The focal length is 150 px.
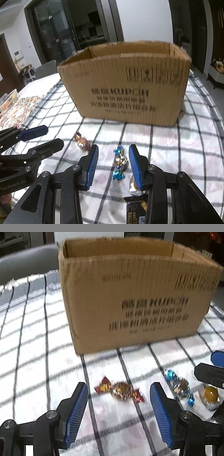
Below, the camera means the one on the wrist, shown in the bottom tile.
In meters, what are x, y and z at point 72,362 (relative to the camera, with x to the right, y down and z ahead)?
(-0.062, 0.029, 0.231)

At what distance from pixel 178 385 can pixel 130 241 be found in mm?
264

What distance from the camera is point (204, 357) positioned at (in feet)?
0.78

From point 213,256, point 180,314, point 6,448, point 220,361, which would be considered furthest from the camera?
point 213,256

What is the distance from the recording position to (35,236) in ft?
3.27

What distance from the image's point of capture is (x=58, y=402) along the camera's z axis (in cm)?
18.5

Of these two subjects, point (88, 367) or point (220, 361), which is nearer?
point (220, 361)

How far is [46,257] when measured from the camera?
51.1 centimetres

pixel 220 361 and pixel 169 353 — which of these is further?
pixel 169 353

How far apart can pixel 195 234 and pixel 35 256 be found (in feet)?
8.35

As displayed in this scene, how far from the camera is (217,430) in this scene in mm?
60

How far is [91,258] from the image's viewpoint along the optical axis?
13.2 centimetres

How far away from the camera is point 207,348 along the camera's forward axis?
0.836 feet

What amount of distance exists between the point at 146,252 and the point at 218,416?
0.32 metres

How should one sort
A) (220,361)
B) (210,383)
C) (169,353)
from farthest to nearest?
(169,353), (220,361), (210,383)

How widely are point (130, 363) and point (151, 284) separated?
0.395 feet

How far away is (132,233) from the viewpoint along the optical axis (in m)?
2.70

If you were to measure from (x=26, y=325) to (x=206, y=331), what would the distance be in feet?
1.28

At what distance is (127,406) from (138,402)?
0.051 ft

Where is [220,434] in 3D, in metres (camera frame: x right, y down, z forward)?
(0.059, 0.050, 0.057)

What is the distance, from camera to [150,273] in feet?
0.51

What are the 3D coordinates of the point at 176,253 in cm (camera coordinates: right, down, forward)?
(13.5, -19.4, 26.3)

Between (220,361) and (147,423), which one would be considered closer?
(220,361)
